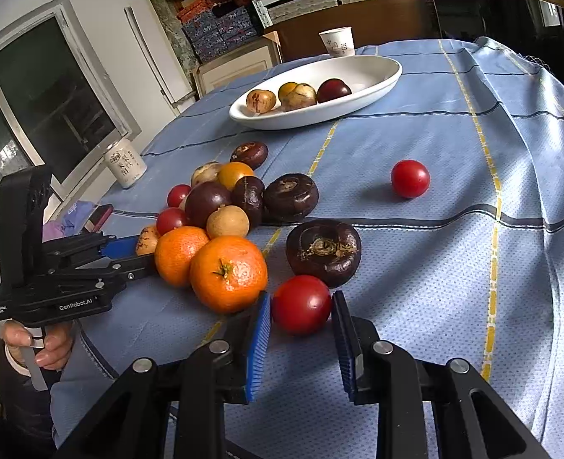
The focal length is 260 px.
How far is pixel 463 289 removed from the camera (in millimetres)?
106

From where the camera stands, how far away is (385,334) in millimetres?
106

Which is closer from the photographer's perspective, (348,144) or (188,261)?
(188,261)

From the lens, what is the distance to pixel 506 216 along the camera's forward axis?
0.117 metres

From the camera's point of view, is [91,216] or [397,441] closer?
[397,441]

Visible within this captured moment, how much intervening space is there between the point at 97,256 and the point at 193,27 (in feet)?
6.039

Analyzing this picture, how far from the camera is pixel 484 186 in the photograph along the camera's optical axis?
135mm

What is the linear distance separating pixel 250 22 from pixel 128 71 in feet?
2.593

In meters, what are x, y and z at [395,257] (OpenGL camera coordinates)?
(0.066, -0.016, -0.140)

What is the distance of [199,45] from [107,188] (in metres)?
1.141

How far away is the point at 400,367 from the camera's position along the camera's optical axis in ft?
0.201

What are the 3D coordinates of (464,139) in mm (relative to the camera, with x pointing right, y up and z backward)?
(164, 84, -182)

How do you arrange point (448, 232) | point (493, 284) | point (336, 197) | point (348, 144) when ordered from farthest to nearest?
point (348, 144), point (336, 197), point (448, 232), point (493, 284)

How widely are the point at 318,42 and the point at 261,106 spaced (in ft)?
3.749

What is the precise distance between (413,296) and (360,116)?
0.228 metres

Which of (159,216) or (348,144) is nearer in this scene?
(159,216)

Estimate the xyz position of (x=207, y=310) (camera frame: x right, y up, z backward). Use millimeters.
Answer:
(-50, -53, -161)

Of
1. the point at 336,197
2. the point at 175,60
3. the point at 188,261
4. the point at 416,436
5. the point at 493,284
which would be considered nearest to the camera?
the point at 416,436

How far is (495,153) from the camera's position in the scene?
0.153 metres

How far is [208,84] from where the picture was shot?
1468mm

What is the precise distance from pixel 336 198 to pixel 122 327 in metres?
0.207

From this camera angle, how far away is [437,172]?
6.68 inches

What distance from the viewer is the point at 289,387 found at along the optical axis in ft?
0.348
